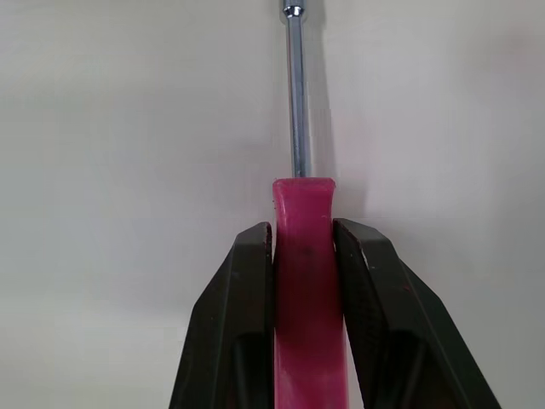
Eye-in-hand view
Estimate how far from the lens the point at (276, 255) is. (Unit: cm) No need to be exact. Spell it out.
=> nine centimetres
Estimate how far from the lens the point at (361, 115) is. (Unit: cm) No need to be exact. Spell it out.
=> eleven centimetres
Estimate how far from the lens the point at (315, 391) is. (Unit: cm) No need to be exact. Spell it out.
=> eight centimetres
Estimate how far from the lens the pink-handled screwdriver seen at (302, 281) is. (Unit: cm) No need to be exact. Spell it out.
=> eight centimetres
Estimate how far from the lens the point at (288, 244) is. (Unit: cm) No need to be exact. Spell it out.
=> nine centimetres
